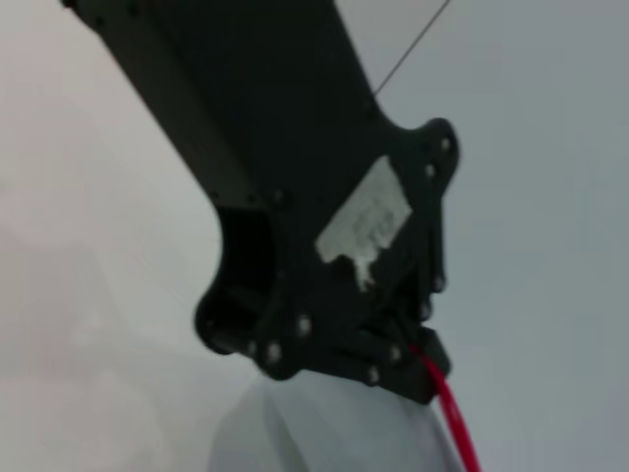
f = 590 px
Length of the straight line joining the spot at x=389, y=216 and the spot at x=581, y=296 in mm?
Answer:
Approximately 246 mm
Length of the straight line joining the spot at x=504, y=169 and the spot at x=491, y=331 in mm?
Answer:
Approximately 115 mm
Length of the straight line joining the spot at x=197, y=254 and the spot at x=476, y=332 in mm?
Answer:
Approximately 212 mm
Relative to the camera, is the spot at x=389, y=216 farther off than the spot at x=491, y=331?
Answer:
No
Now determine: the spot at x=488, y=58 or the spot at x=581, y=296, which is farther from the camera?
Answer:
The spot at x=488, y=58
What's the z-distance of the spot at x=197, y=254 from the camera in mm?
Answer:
Approximately 448 mm
